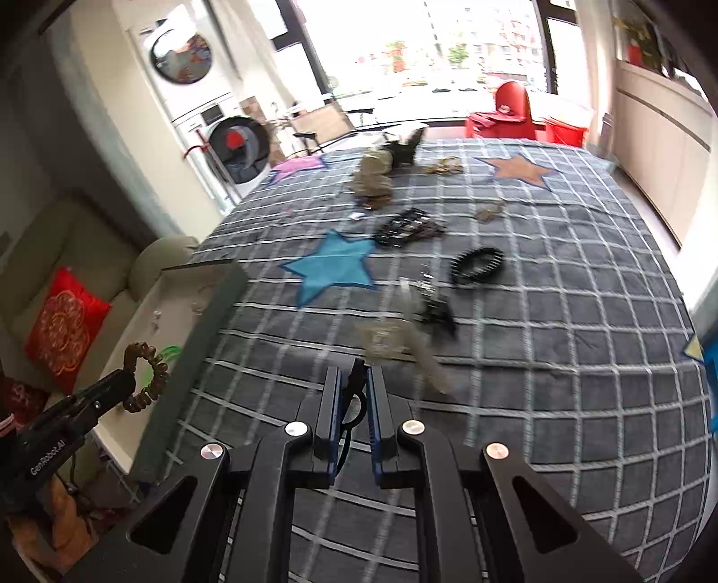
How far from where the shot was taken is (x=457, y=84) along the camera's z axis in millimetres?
1448

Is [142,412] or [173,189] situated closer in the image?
[142,412]

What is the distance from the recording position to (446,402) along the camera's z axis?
18.4cm

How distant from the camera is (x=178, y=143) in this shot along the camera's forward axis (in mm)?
940

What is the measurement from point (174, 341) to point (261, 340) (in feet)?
0.493

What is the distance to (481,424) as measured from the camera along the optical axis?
6.50 inches

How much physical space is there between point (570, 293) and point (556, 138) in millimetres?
1764

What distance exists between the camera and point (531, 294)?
0.701 ft

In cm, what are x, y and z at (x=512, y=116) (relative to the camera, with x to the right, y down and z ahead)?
(97.2, -114.9, 116.0)

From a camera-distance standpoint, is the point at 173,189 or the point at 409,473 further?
the point at 173,189

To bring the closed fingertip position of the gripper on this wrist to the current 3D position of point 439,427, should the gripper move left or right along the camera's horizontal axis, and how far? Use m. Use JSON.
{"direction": "right", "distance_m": 0.060}

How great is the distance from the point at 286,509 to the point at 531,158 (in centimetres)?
55.6

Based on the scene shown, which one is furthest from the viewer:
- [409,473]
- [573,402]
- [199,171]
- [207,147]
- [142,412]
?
[199,171]

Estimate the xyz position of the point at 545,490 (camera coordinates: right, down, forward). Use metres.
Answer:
(0.049, 0.047, 0.045)

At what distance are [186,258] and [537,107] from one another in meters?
2.131

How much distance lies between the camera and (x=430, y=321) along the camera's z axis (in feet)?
0.748

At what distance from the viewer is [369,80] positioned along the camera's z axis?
1.608 meters

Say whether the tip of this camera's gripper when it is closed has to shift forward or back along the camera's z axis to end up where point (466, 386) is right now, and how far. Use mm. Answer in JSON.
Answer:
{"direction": "forward", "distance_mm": 57}

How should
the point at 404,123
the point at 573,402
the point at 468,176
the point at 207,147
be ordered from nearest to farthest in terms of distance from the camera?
the point at 573,402, the point at 468,176, the point at 207,147, the point at 404,123

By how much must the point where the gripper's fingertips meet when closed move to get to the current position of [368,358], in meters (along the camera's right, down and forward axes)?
(0.013, 0.006, 0.096)

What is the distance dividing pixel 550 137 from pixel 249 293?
76.82 inches

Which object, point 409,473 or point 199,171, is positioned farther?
point 199,171

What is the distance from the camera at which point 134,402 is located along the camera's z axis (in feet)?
0.455

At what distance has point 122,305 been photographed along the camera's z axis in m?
0.668

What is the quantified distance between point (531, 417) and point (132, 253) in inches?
53.65

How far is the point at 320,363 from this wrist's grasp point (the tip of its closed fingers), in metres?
0.111

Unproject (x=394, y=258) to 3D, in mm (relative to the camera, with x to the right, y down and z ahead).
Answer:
(46, -52, 292)
